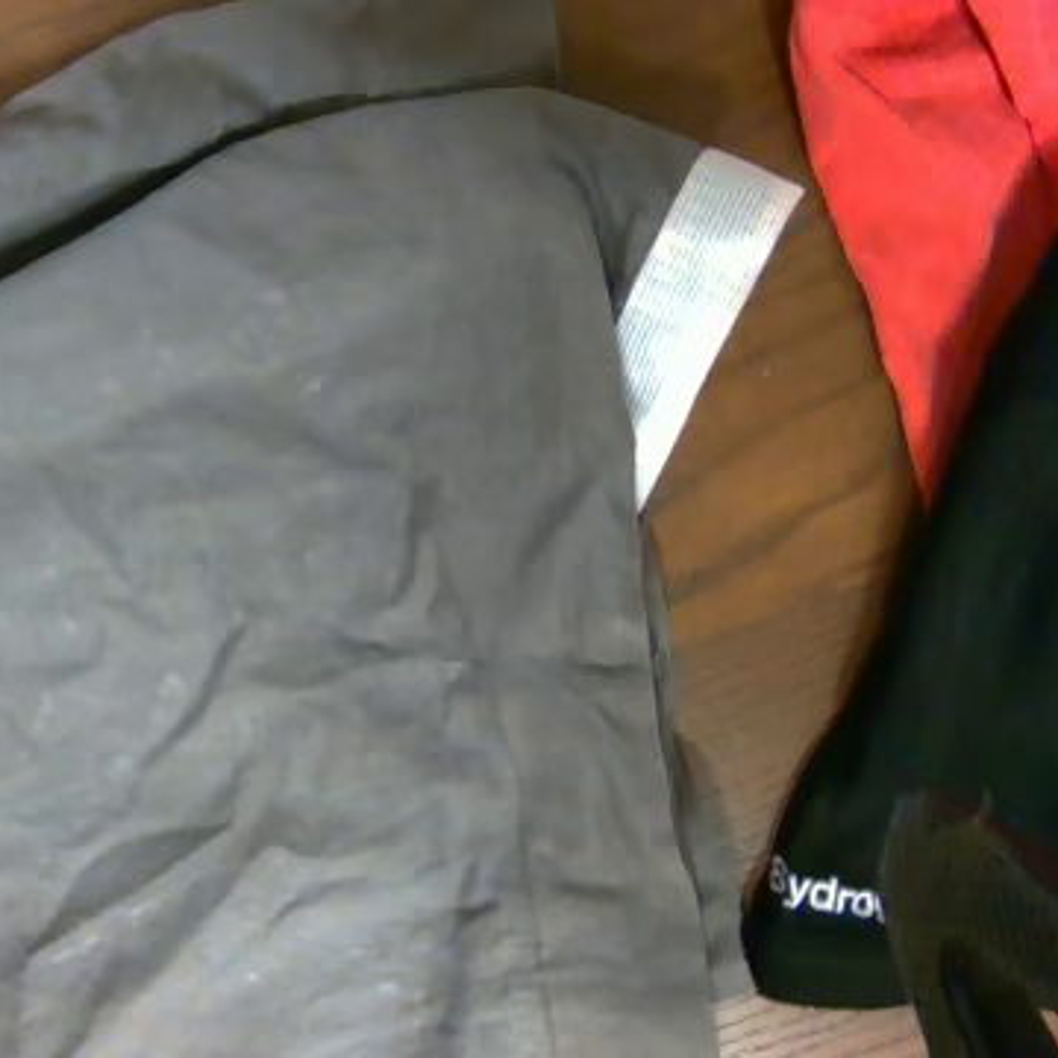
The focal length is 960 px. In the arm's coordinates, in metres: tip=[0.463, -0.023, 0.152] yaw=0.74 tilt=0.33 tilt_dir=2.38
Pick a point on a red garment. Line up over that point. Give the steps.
Red garment: at (974, 98)
Where the gripper would land: (422, 595)
Gap right in the image: about 0.134 m
Gap up in the image: about 0.124 m
Image right, in the arm's axes = (cos(yaw), sin(yaw)) = (cos(0.74), sin(0.74)) = (0.738, 0.674)
Image up, in the arm's axes = (-sin(yaw), cos(yaw)) = (-0.674, 0.738)
Move = gap right * image right + gap up * image up = 0.134 * (0.738, 0.674) + 0.124 * (-0.674, 0.738) = (0.015, 0.182) m
New position = tip + move = (0.463, -0.023) + (0.015, 0.182) = (0.478, 0.159) m
Length of the move = sqrt(0.015^2 + 0.182^2) = 0.183 m
Lined up before moving (within 0.02 m)? 0.183 >= 0.02, so no
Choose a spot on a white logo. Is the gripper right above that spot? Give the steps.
White logo: at (821, 894)
Where the gripper would land: (422, 595)
Gap right in the image: about 0.108 m
Gap up in the image: about -0.081 m
Image right, in the arm's axes = (cos(yaw), sin(yaw)) = (cos(0.74), sin(0.74)) = (0.738, 0.674)
Image up, in the arm's axes = (-sin(yaw), cos(yaw)) = (-0.674, 0.738)
Move = gap right * image right + gap up * image up = 0.108 * (0.738, 0.674) + (-0.081) * (-0.674, 0.738) = (0.134, 0.013) m
New position = tip + move = (0.463, -0.023) + (0.134, 0.013) = (0.597, -0.010) m
Length of the move = sqrt(0.134^2 + 0.013^2) = 0.135 m
Lined up (within 0.02 m)? 0.135 >= 0.02, so no
